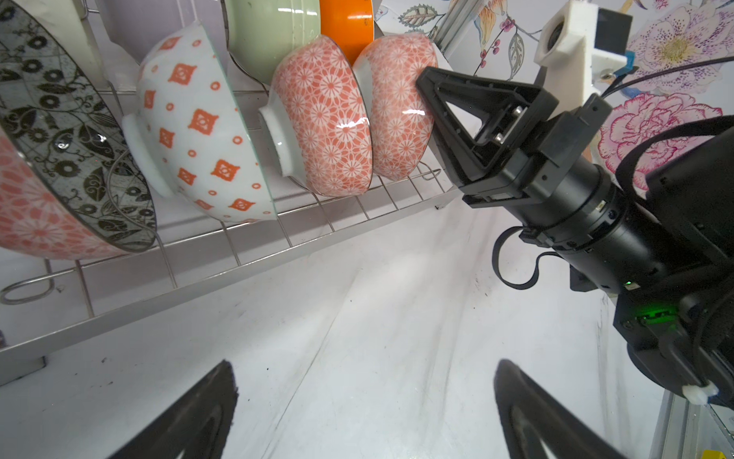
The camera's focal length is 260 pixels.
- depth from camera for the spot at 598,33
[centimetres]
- 17.6 centimetres
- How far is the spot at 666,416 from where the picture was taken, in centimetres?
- 38.9 centimetres
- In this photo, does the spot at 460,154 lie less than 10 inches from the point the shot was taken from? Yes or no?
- yes
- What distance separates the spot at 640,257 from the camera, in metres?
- 0.174 metres
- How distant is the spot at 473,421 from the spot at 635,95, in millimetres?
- 525 millimetres
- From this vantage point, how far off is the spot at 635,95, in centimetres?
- 42.3 centimetres
